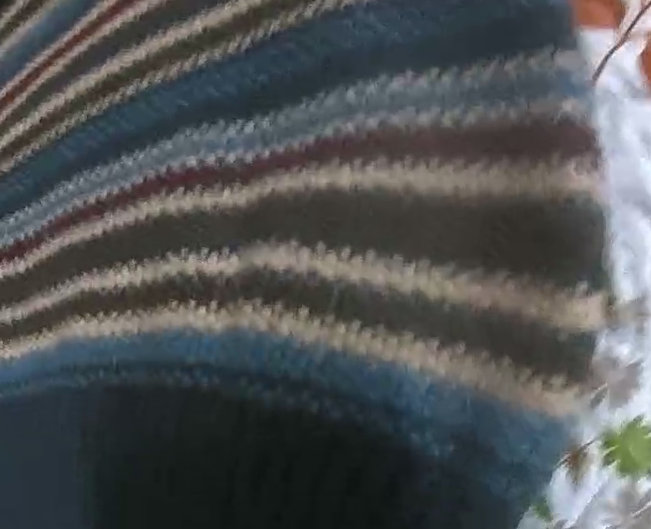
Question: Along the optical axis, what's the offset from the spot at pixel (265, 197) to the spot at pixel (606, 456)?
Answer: -6.2 centimetres

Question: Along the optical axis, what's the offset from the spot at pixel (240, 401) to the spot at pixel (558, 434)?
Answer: -4.4 centimetres

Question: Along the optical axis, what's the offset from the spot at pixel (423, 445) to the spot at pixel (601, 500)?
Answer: -2.1 centimetres

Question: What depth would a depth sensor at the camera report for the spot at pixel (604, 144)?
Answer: 12.2 centimetres

